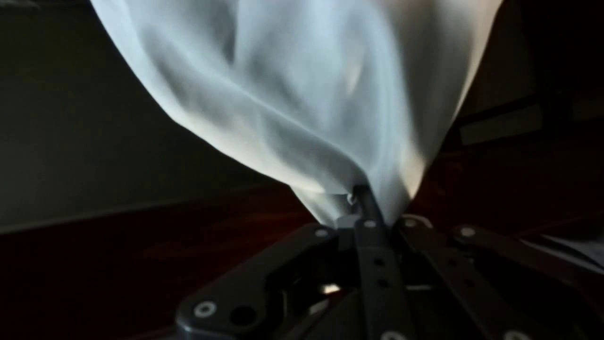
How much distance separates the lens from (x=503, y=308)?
76 mm

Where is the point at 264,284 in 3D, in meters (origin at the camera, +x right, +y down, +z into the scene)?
(-0.011, 0.031, 0.094)

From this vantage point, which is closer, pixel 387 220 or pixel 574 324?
pixel 574 324

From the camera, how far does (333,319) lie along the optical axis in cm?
8.4

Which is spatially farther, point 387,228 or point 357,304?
point 387,228

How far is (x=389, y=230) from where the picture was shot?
0.416ft

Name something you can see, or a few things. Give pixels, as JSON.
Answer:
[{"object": "pillow case", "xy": [293, 84]}]

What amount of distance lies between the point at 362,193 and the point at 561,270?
0.075m

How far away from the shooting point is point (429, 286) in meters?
0.097

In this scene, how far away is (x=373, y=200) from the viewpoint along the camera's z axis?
0.146 metres

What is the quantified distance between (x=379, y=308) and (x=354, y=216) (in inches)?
2.65

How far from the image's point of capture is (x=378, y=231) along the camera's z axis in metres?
0.121

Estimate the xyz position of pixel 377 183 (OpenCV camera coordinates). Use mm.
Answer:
(31, 5, 147)

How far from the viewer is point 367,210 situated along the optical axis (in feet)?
0.458

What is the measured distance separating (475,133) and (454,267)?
1088mm

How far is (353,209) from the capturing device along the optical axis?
0.510 ft
